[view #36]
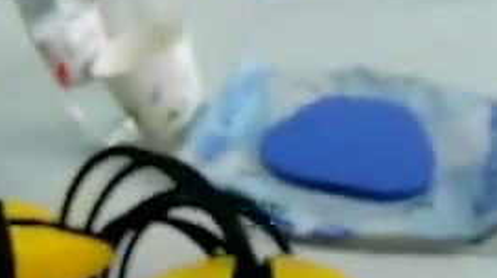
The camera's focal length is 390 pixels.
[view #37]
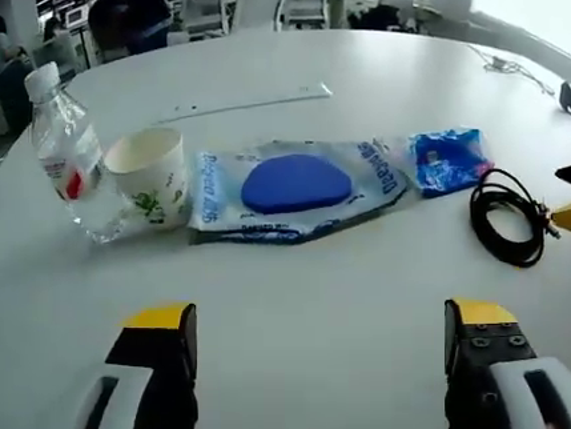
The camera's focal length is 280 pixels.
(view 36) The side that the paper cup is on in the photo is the left.
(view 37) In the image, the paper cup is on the left.
